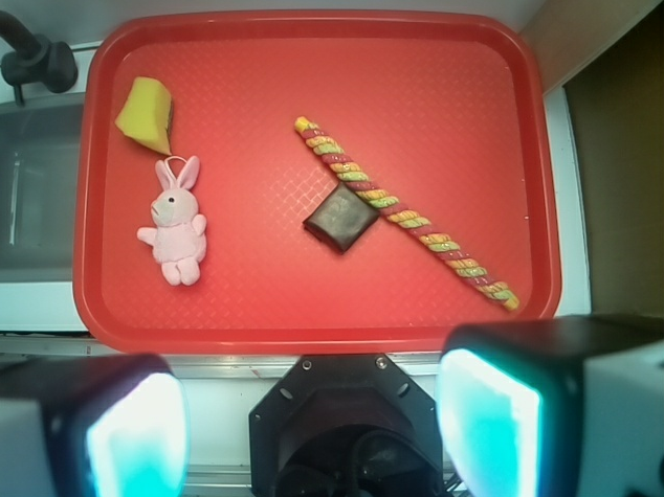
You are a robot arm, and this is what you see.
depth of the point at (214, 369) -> 12 inches
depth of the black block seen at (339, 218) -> 11 inches
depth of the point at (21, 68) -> 11 inches
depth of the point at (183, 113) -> 12 inches
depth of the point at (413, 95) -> 13 inches
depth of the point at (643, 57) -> 10 inches
